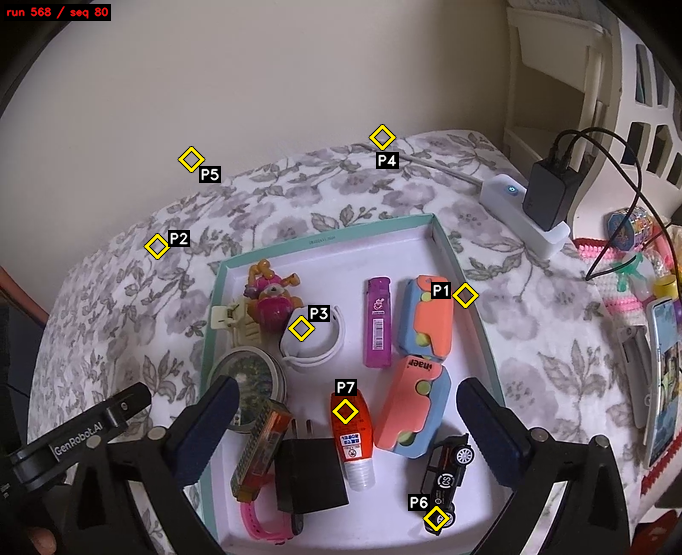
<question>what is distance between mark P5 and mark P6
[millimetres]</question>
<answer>614 mm</answer>
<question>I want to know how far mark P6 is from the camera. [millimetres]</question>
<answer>111 mm</answer>
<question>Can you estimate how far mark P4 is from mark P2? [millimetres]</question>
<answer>456 mm</answer>
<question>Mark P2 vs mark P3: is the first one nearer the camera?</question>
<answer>No</answer>
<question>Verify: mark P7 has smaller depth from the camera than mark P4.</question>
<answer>Yes</answer>
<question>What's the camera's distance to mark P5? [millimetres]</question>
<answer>396 mm</answer>
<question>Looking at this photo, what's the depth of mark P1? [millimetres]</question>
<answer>199 mm</answer>
